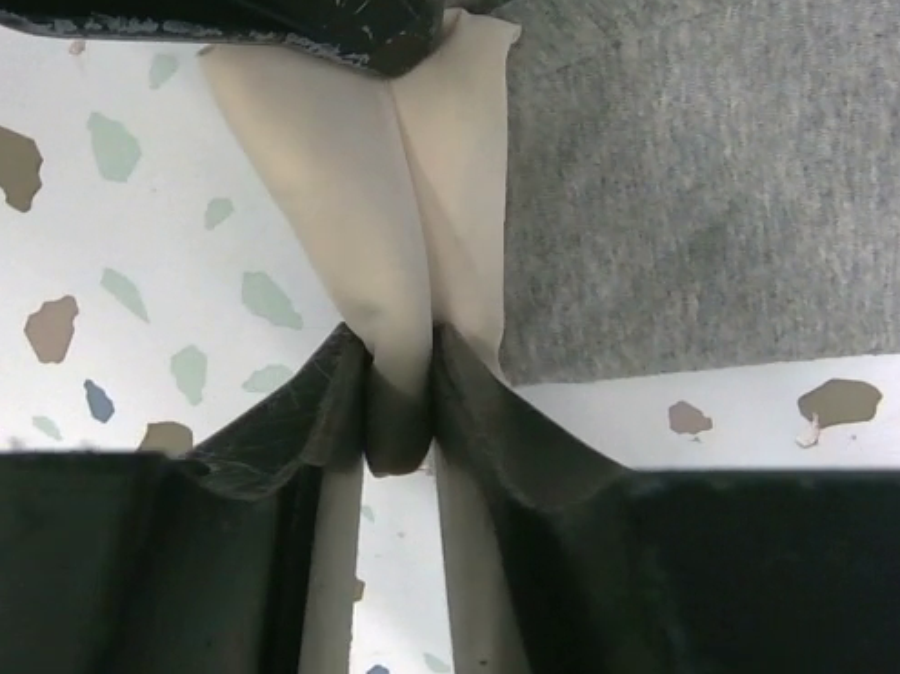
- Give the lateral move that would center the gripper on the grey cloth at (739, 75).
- For the grey cloth at (739, 75): 63 millimeters to the right.
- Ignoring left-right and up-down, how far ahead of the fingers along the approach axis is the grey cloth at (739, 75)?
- It's 26 millimeters.
